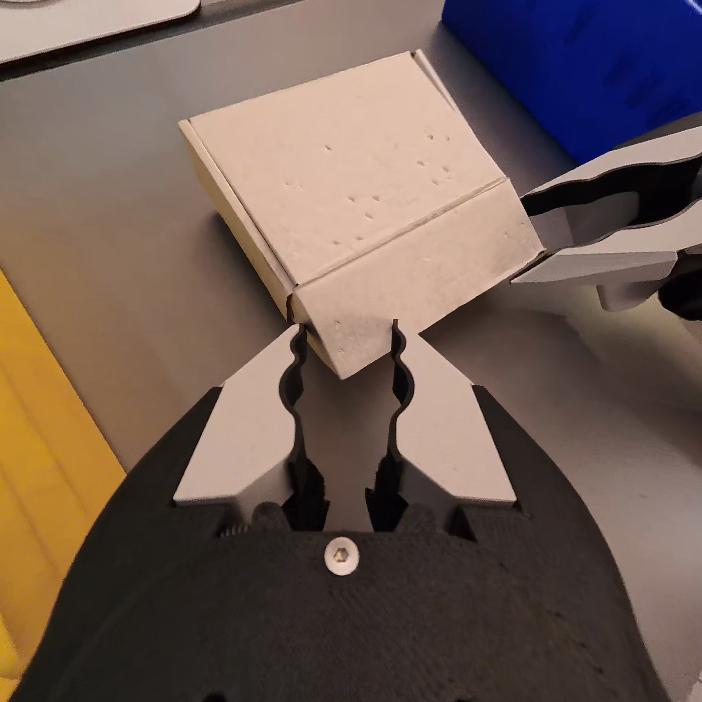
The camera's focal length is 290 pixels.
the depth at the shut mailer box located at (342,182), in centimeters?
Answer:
Roughly 15.6 cm.
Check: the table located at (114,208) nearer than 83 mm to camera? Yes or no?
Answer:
No.
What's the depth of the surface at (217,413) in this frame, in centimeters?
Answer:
Around 8.3 cm.
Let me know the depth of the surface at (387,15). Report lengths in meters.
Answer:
0.290 m, roughly.
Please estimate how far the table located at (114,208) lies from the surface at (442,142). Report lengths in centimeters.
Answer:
I'd say 21.3 cm.
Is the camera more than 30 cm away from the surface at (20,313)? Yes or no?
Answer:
No.
